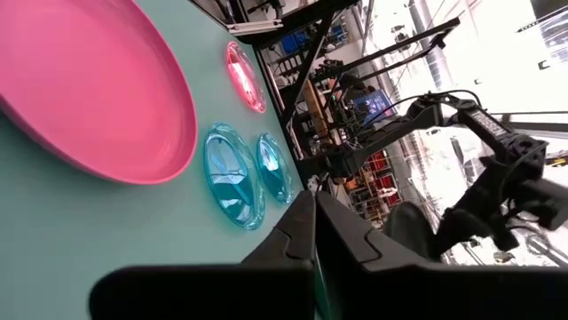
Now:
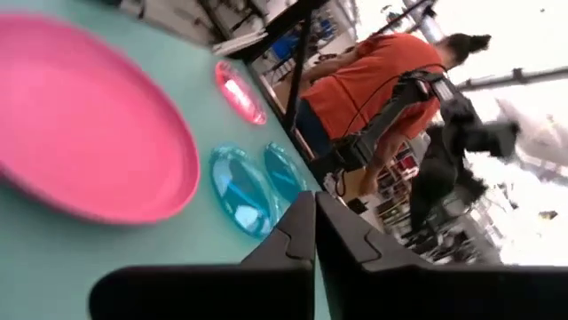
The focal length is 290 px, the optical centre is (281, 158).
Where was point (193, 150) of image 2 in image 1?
[193, 123]
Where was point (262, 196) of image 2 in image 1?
[248, 184]
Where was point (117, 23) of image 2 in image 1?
out of view
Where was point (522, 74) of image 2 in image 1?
[510, 119]
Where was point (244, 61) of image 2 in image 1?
[253, 47]
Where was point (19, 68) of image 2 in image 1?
out of view
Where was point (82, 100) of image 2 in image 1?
[94, 46]
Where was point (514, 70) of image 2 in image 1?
[504, 114]
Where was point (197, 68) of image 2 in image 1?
[209, 42]
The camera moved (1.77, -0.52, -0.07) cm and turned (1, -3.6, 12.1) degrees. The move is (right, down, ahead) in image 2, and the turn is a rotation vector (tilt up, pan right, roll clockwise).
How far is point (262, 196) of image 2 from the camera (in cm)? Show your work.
Match in image 1: (248, 184)
Lens distortion: small
Corrected for the turn = (248, 184) rotated by (-1, 3.6, -12.1) degrees = (273, 193)
Parallax in x = 273 - 262 = 11 px
Pixels from centre = 273 - 281 = -8 px
Depth = (focal length * move right - pixels from centre * move ahead) / parallax = (290 * 1.77 - (-8) * (-0.07)) / 11 = (513.3 - 0.56) / 11 = 512.74 / 11 = 46.6 cm
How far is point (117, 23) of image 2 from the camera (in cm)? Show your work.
Match in image 1: out of view, so can't triangulate
Depth ≈ 38.5 cm
